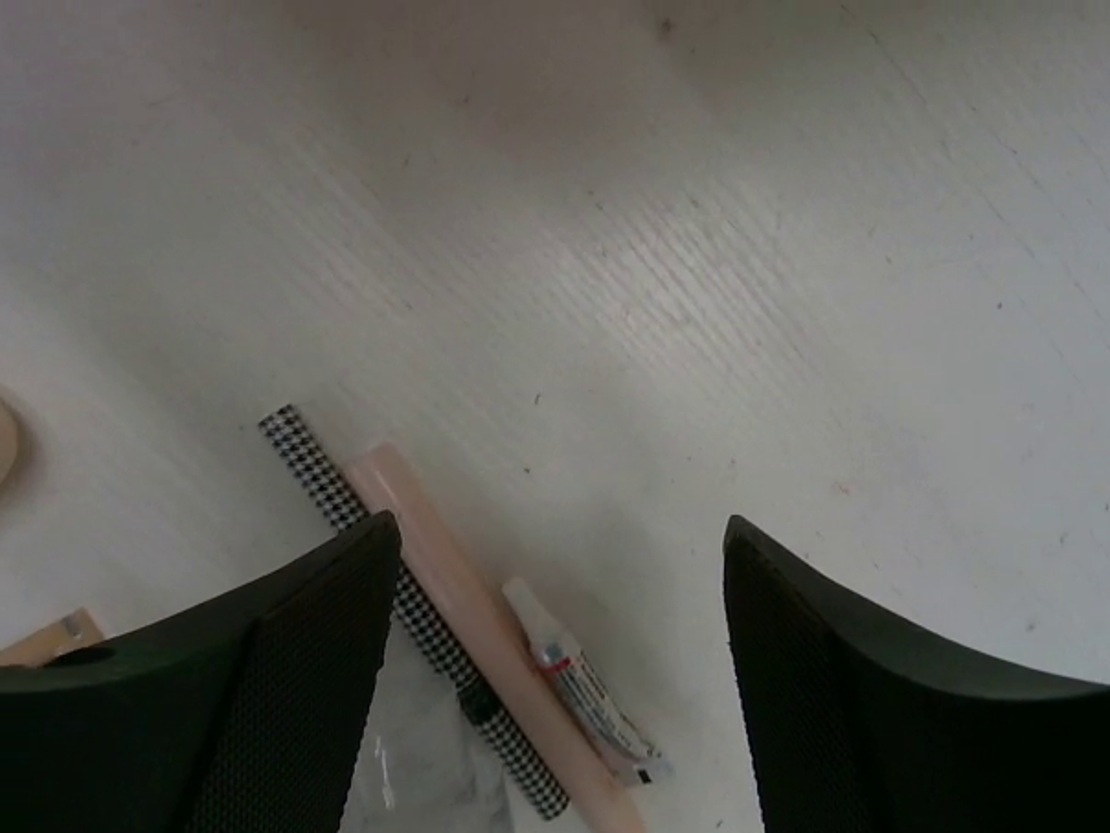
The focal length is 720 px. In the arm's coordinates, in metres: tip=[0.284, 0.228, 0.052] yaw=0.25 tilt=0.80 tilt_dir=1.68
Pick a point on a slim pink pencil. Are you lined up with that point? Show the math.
Slim pink pencil: at (381, 477)
Going straight down, the gripper lands at: (542, 500)
Error right in the image ≈ -0.041 m
Error up in the image ≈ 0.006 m
Image right, in the arm's axes = (cos(yaw), sin(yaw)) = (cos(0.25), sin(0.25)) = (0.969, 0.247)
Image up, in the arm's axes = (-sin(yaw), cos(yaw)) = (-0.247, 0.969)
Move = error right × image right + error up × image up = -0.041 × (0.969, 0.247) + 0.006 × (-0.247, 0.969) = (-0.041, -0.004) m
Goal = tip + move = (0.284, 0.228) + (-0.041, -0.004) = (0.243, 0.224) m
Length of the move = √((-0.041)² + (-0.004)²) = 0.041 m
Lined up (within 0.02 m)? 0.041 ≥ 0.02, so no
